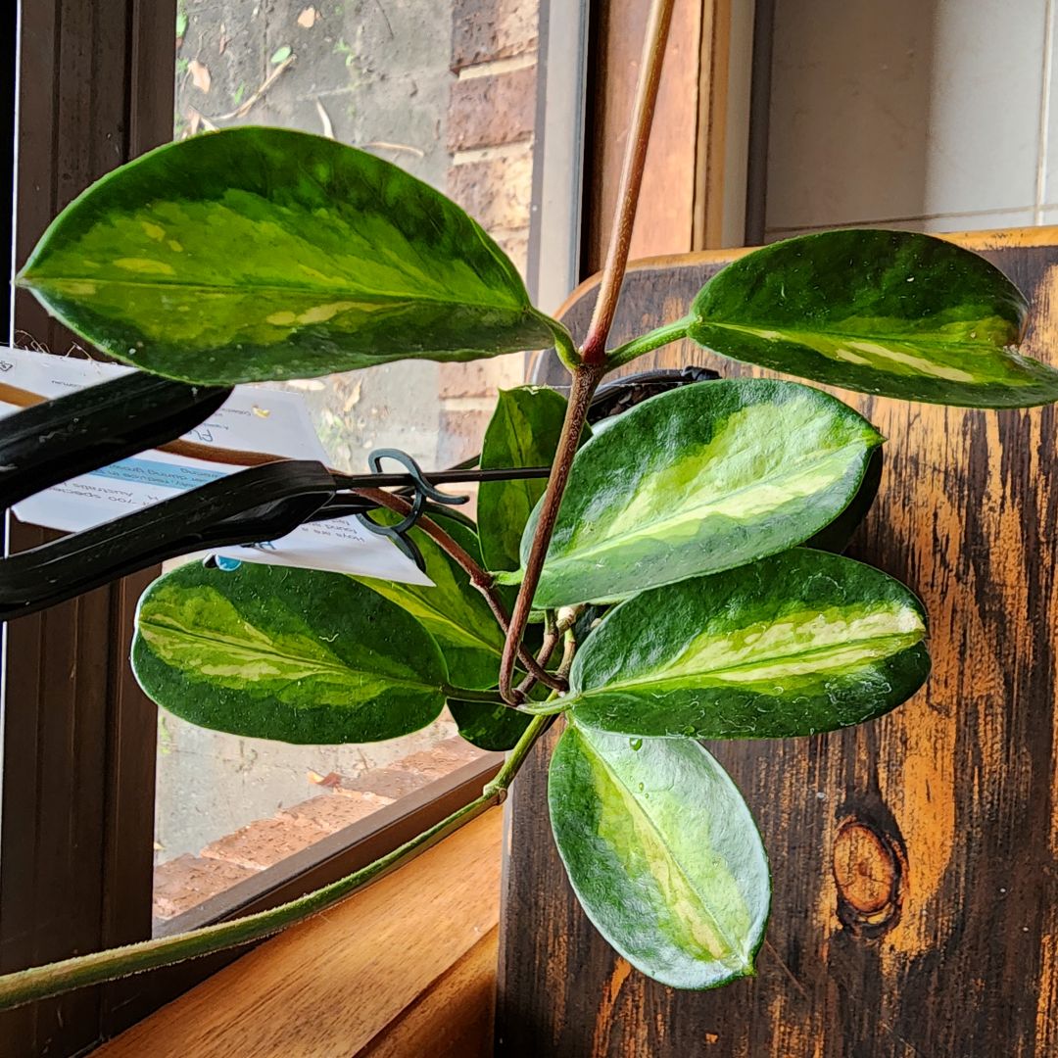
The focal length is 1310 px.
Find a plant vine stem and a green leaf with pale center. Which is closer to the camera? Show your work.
Plant vine stem: pixel (547, 519), depth ≈ 31.2 cm
Green leaf with pale center: pixel (276, 263), depth ≈ 25.4 cm
Depths: 25.4 < 31.2
Answer: green leaf with pale center
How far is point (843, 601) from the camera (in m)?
0.324
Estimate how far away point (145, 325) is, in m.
0.240
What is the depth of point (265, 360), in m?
0.248
